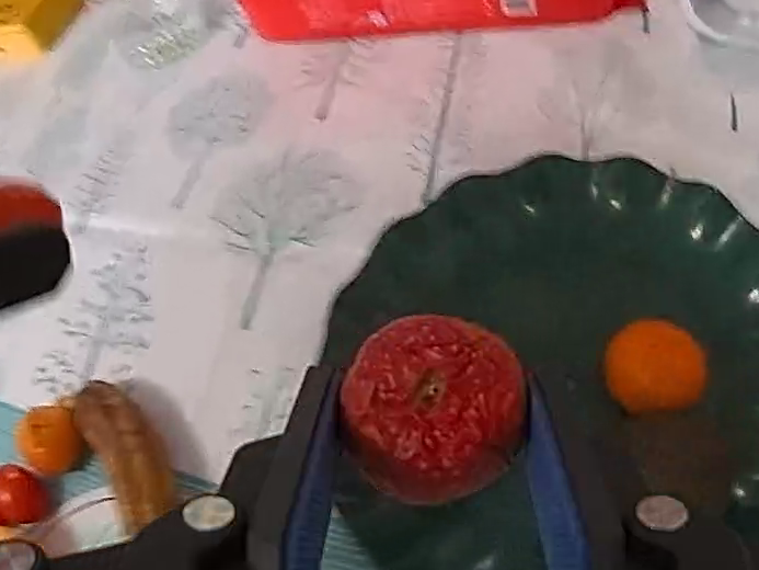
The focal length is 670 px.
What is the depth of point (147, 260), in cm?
40.6
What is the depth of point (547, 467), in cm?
9.6
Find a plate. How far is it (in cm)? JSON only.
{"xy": [540, 225], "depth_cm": 34.9}
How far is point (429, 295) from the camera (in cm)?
34.0
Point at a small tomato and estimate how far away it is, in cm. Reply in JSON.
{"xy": [9, 496], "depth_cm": 29.6}
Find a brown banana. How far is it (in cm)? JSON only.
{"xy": [124, 444], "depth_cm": 29.7}
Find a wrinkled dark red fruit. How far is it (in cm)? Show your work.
Location: (433, 406)
Edge pixels: (342, 409), (526, 409)
Span in pixels = 526 - 342 = 184 px
Physical span ≈ 3.0 cm
Distance = focal length × physical span / span in pixels = 670 × 3.0 / 184 = 10.9 cm
